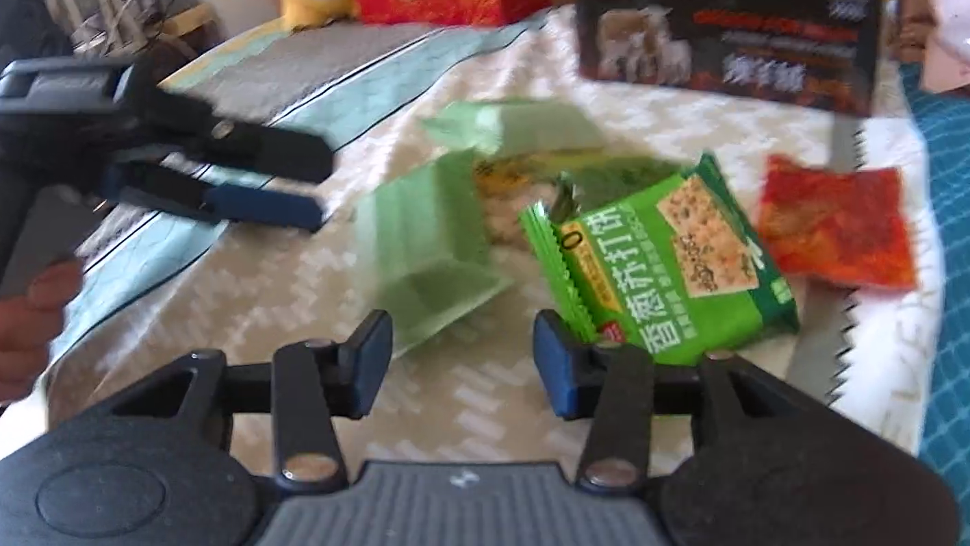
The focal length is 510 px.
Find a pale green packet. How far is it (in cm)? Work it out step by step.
Location: (422, 244)
Edge pixels: (358, 284), (484, 225)
Span in the image = √((484 - 358)² + (284 - 225)²) = 139 px
Actual span ≈ 4.4 cm
Distance from the camera = focal length · actual span / span in the image = 510 · 4.4 / 139 = 16.1 cm
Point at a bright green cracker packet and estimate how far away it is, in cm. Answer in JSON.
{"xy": [669, 269], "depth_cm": 14.8}
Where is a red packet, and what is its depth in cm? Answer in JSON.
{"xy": [828, 226], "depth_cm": 16.0}
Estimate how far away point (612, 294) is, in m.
0.15
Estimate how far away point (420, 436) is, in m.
0.14
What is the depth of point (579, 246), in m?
0.16
